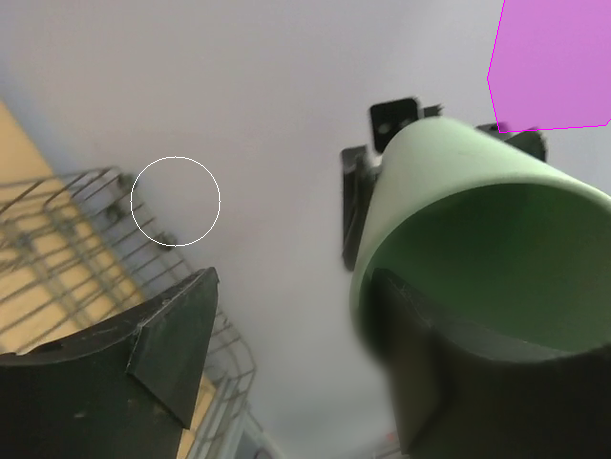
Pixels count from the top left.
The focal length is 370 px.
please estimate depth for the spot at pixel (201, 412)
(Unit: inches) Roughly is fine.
Roughly 25 inches from the viewpoint.
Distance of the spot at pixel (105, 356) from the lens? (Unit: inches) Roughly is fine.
Around 3 inches.
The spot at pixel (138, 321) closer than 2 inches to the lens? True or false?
False
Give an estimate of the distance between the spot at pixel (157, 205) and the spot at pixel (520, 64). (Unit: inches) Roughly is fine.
~24 inches
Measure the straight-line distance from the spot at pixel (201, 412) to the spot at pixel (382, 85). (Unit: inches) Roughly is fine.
Just about 24 inches.
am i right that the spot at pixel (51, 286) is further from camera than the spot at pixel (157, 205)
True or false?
False
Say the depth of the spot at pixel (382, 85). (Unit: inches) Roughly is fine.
Looks like 22 inches.
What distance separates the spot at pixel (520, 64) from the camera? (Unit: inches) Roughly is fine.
I'd say 21 inches.
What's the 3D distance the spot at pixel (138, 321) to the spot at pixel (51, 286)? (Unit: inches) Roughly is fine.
approx 20 inches
